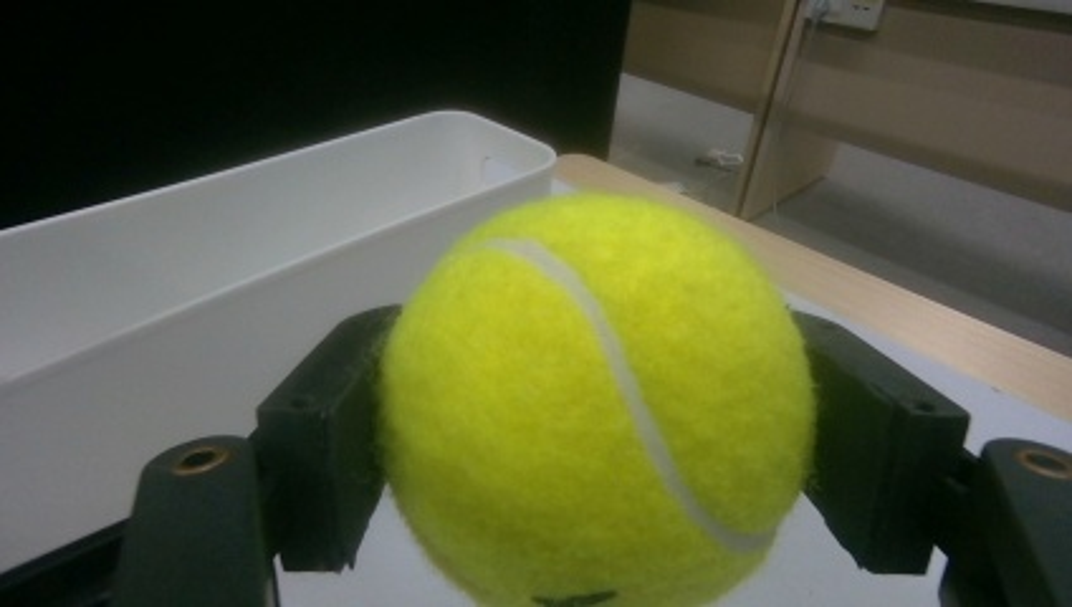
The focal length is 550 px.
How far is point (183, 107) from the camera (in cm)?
94.4
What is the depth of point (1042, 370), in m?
0.33
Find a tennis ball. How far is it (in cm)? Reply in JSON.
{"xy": [597, 416], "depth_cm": 6.6}
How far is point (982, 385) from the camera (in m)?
0.29
